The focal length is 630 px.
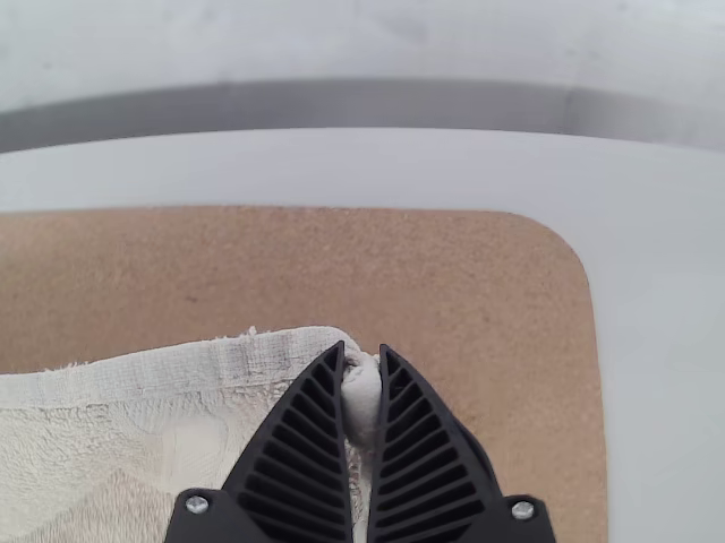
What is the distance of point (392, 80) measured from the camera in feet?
2.011

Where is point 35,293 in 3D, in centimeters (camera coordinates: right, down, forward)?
(-17.1, 0.4, 27.6)

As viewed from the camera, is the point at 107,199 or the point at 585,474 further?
the point at 107,199

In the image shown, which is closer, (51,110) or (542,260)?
(542,260)

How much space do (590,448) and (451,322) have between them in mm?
82

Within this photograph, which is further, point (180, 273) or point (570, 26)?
point (570, 26)

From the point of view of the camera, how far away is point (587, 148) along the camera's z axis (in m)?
0.317

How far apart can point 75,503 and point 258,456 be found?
156 millimetres

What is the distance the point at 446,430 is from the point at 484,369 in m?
0.142

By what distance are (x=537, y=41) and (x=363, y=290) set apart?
40.2 centimetres

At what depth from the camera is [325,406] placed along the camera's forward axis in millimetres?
135

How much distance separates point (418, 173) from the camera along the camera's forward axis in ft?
1.010

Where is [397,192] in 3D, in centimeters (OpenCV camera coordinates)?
(1.3, -4.5, 30.2)

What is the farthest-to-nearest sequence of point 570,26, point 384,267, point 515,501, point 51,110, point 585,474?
1. point 51,110
2. point 570,26
3. point 384,267
4. point 585,474
5. point 515,501

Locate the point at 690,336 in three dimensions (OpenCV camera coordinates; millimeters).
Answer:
(153, 24, 262)

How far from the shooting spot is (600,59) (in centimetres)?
56.0

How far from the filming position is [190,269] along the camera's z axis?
281 mm

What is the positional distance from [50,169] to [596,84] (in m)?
0.529

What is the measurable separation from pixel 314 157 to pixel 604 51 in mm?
394

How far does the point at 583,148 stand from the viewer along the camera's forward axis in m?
0.316

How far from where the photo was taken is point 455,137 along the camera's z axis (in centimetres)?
32.0

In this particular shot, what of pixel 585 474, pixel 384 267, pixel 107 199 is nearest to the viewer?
pixel 585 474

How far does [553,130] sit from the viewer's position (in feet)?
2.182
